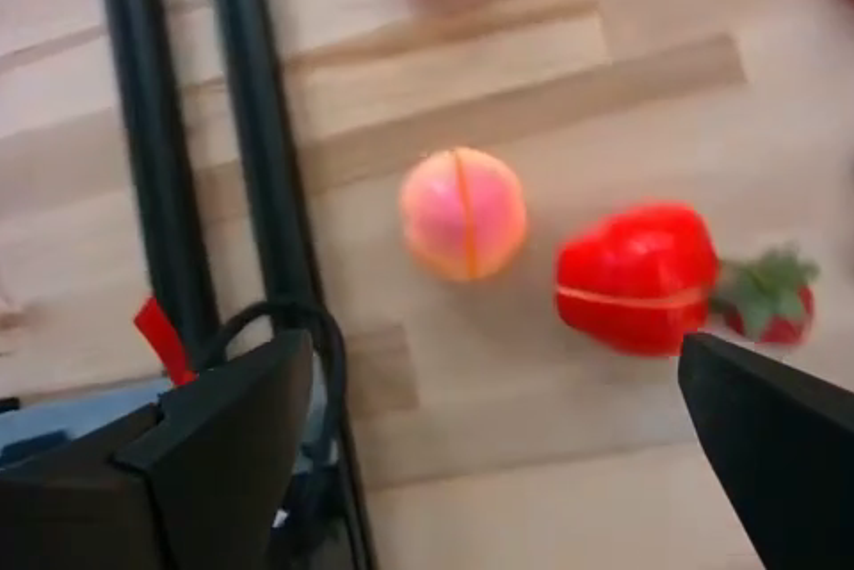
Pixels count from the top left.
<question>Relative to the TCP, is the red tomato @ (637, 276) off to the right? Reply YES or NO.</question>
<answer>YES</answer>
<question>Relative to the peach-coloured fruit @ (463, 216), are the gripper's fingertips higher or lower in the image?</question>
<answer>Lower</answer>
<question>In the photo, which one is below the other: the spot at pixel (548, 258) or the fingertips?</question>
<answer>The fingertips</answer>
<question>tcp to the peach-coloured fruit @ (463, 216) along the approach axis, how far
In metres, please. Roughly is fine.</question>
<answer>0.12 m</answer>
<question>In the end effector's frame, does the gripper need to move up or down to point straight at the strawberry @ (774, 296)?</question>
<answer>Down</answer>
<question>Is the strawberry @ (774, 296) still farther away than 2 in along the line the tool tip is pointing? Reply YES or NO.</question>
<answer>YES</answer>
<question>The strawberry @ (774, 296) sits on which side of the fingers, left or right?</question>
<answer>Right</answer>
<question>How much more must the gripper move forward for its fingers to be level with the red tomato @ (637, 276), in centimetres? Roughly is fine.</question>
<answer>10 cm</answer>
